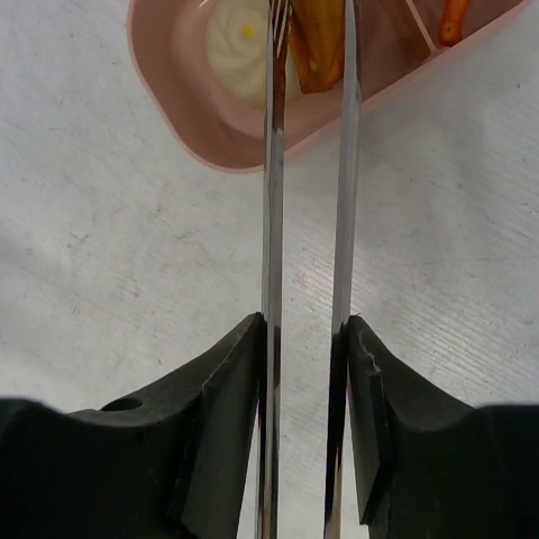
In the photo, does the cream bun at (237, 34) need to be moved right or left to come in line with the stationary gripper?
Right.
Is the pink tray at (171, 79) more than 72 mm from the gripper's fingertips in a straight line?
Yes.
